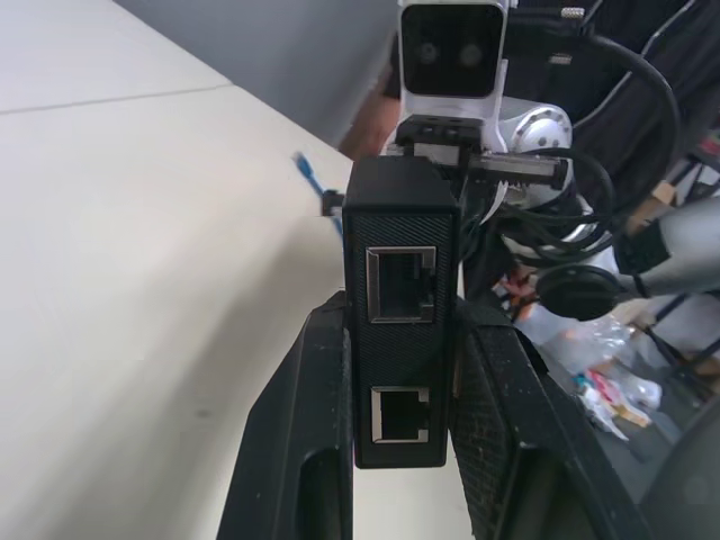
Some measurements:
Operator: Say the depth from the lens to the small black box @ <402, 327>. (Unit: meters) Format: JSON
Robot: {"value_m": 0.084}
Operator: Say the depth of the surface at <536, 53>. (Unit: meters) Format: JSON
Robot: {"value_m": 0.169}
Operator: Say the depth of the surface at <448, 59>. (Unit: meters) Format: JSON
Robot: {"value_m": 0.172}
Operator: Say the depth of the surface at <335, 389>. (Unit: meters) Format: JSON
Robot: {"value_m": 0.065}
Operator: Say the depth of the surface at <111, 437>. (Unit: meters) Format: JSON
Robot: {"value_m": 0.178}
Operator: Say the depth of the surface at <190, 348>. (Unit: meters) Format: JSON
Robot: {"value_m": 0.234}
